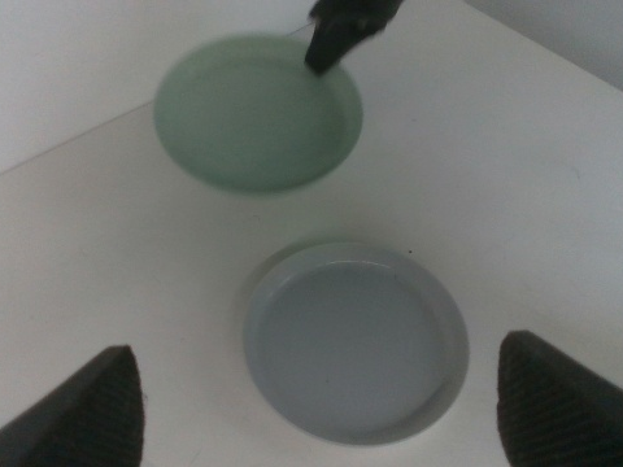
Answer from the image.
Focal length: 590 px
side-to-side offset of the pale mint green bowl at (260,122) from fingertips 4.4 centimeters left
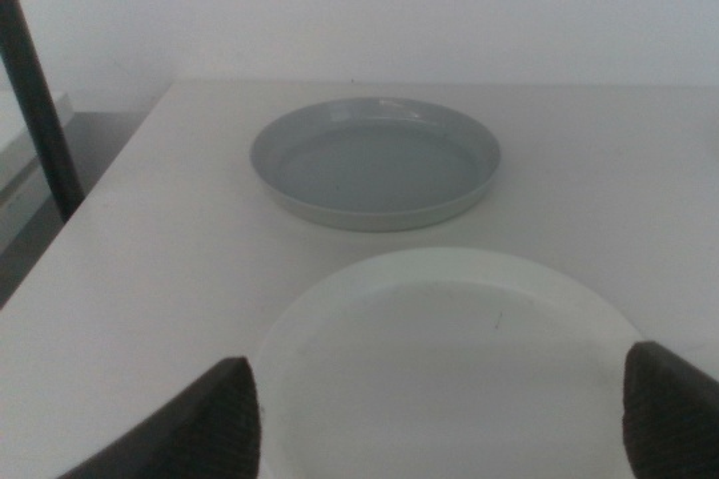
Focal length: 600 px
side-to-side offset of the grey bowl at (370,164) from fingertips 4.7 centimeters left
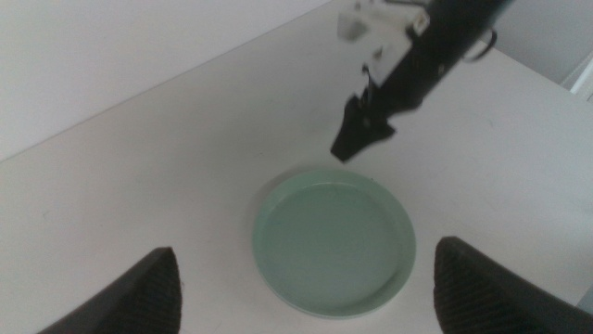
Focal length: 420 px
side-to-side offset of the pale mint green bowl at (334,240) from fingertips 4.4 centimeters right
